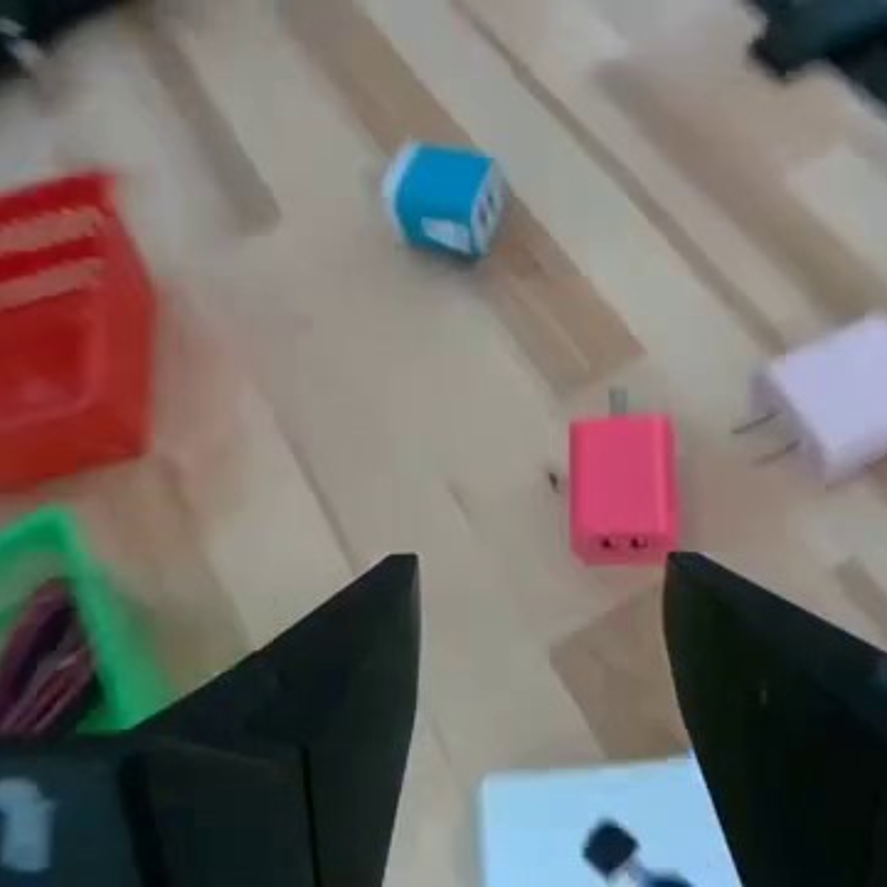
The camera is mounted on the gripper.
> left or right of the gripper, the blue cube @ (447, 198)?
Left
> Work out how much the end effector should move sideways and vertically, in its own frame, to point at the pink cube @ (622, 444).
1.3 inches right, 1.0 inches down
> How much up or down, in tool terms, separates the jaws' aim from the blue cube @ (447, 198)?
1.7 inches up
